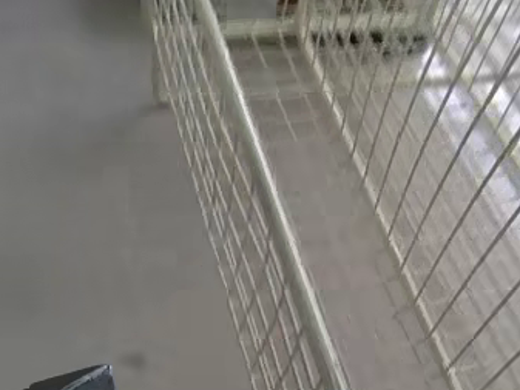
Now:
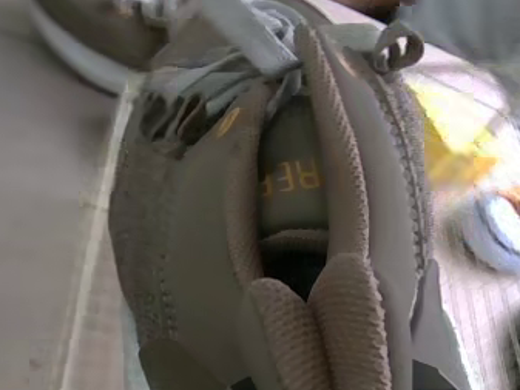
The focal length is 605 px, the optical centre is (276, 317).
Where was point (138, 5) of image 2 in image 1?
out of view
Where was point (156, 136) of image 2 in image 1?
moved
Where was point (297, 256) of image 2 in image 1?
moved
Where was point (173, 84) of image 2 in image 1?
out of view
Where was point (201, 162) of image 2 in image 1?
moved
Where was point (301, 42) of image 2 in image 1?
moved
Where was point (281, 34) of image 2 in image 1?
out of view
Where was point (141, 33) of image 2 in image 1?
out of view
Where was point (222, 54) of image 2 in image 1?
out of view
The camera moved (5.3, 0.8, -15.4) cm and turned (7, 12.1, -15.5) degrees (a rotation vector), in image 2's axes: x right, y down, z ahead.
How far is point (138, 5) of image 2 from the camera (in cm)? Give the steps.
In image 1: out of view, so can't triangulate
Estimated depth ≈ 47.5 cm
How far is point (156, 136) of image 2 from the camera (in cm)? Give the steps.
In image 1: it moved, so can't triangulate
Estimated depth ≈ 13.6 cm
